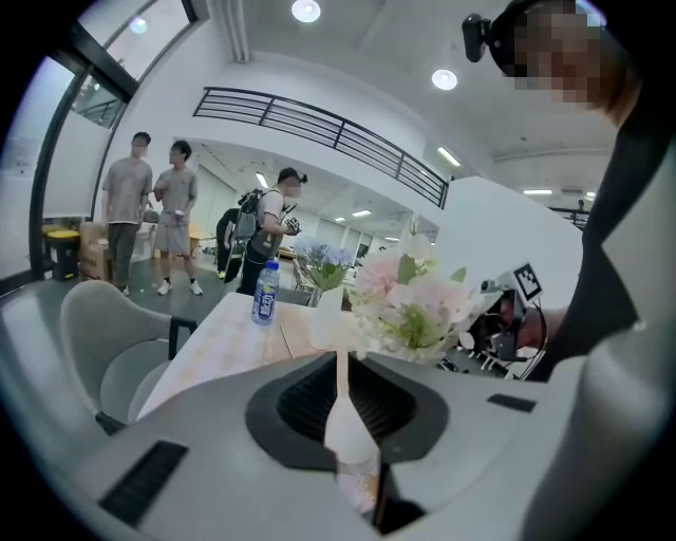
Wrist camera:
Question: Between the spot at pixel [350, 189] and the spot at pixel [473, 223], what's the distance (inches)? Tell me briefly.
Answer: From the spot at pixel [350, 189] to the spot at pixel [473, 223] it is 111 in.

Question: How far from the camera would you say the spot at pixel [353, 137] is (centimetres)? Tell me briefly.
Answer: The depth of the spot at pixel [353, 137] is 278 cm.

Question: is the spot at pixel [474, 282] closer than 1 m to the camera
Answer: nope

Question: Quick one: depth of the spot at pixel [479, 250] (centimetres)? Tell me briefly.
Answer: Along the camera's viewing axis, the spot at pixel [479, 250] is 246 cm out.

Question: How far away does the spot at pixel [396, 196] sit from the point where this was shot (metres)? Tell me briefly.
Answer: The distance from the camera to the spot at pixel [396, 196] is 3.20 m.

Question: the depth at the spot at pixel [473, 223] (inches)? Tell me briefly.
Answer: The distance between the lens and the spot at pixel [473, 223] is 105 in.

